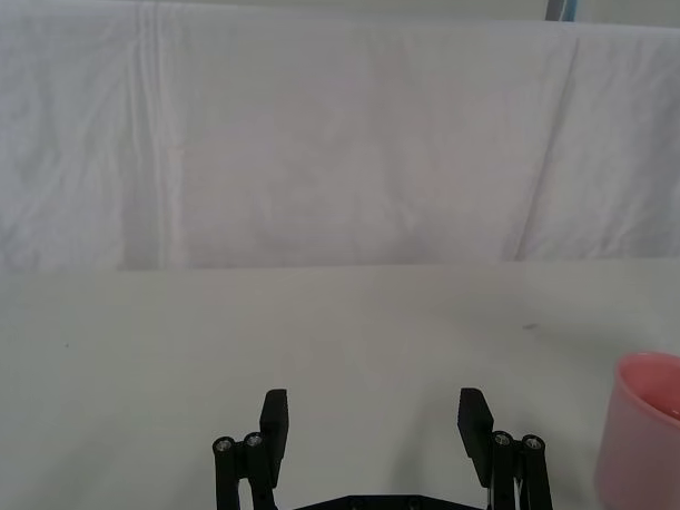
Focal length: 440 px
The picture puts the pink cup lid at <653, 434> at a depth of 9.4 in.
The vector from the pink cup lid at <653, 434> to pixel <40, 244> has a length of 26.4 in.
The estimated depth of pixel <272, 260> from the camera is 24.7 in.
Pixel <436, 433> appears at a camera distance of 13.4 in.
